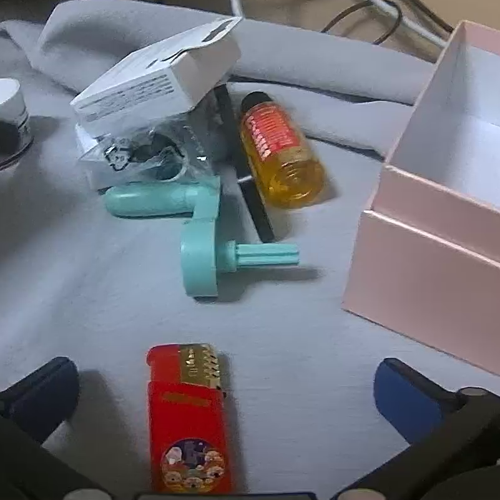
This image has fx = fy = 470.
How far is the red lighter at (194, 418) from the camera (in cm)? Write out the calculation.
Actual span ≈ 2.5 cm
Edge pixels: (147, 422), (226, 416)
Apparent span = √((226 − 147)² + (422 − 416)²) = 79 px
Distance = focal length × actual span ÷ apparent span = 470 × 2.5 ÷ 79 = 14.9 cm
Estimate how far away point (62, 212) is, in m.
0.225
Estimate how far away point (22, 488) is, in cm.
5.7
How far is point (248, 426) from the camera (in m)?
0.149
